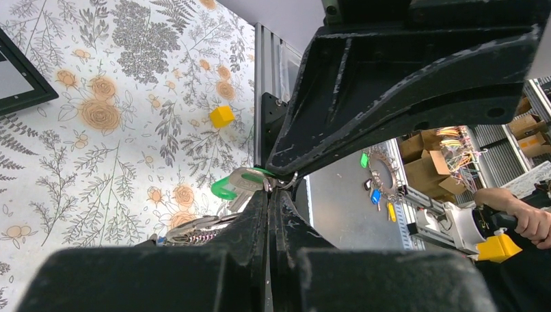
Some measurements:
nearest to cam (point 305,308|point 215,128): point 305,308
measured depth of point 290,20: 70.0 cm
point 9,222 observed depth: 26.3 cm
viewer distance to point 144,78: 42.4 cm
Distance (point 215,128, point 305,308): 46.1 cm
